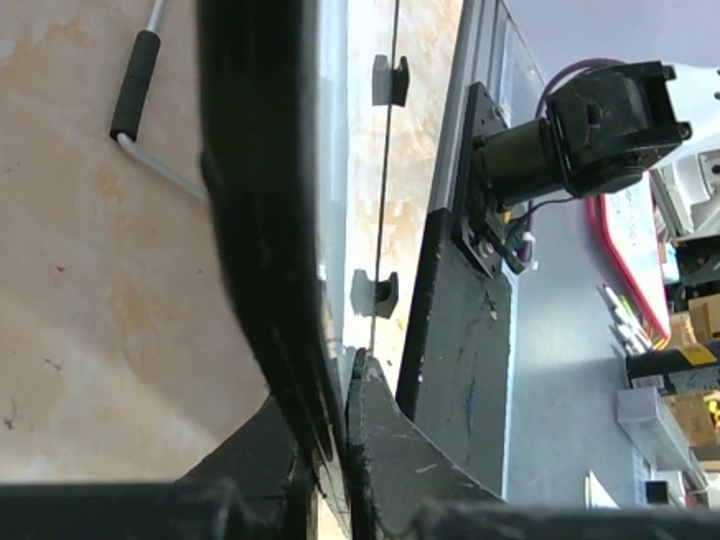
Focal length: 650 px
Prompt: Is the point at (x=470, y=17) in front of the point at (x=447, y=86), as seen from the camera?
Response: no

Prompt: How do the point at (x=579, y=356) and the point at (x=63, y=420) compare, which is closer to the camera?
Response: point at (x=63, y=420)

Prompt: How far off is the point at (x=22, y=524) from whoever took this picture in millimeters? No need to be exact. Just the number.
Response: 32

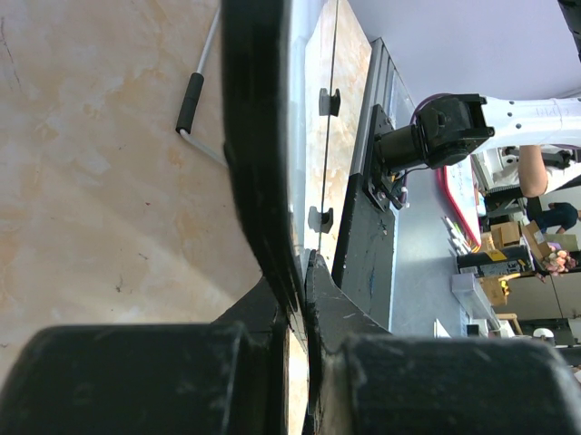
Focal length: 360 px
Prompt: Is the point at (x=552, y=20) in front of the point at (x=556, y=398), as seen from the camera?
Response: no

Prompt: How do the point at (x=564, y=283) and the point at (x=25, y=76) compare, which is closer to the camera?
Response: point at (x=25, y=76)

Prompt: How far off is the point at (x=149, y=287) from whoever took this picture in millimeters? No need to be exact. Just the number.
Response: 206

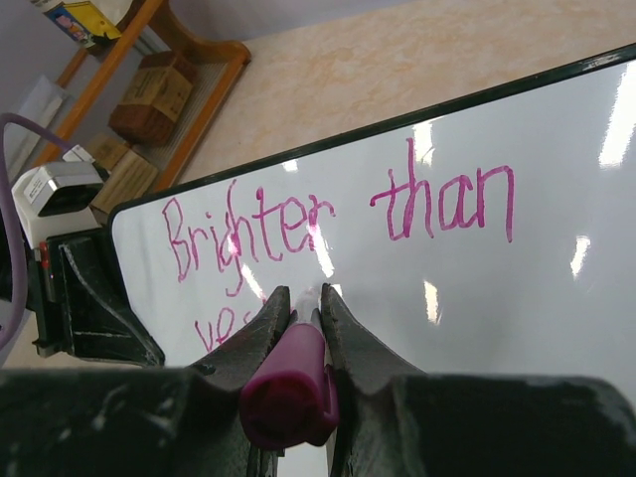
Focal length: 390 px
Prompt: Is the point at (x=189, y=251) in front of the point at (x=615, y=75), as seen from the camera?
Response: no

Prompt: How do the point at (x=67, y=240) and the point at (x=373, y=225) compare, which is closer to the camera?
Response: point at (x=373, y=225)

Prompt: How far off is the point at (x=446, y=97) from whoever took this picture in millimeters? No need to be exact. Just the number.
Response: 426

